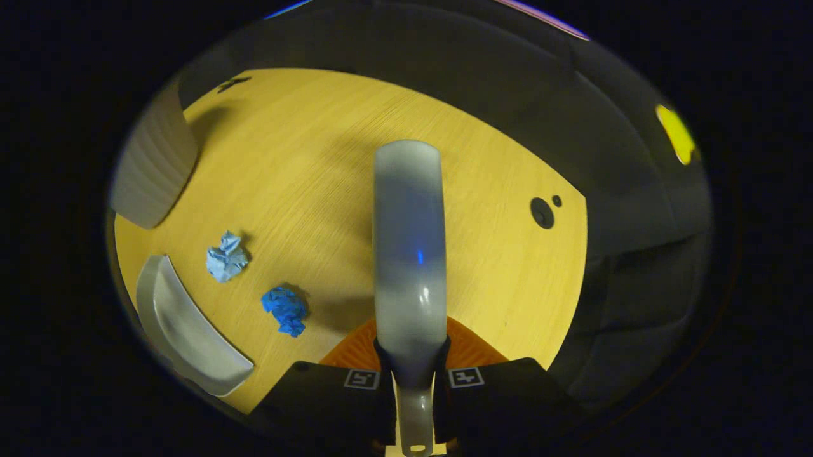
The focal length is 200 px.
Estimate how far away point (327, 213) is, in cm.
19.6
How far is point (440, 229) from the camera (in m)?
0.102
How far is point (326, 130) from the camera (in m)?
0.228
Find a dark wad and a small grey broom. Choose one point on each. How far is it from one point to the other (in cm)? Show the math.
Dark wad: pixel (285, 310), depth: about 13.8 cm
Small grey broom: pixel (408, 247), depth: about 9.5 cm
Difference in the image plane: about 12.2 cm
Depth difference = 13.8 - 9.5 = 4.3 cm
Straight-line distance = sqrt(difference in the image plane^2 + depth difference^2) = sqrt(12.2^2 + 4.3^2) = 12.9 cm
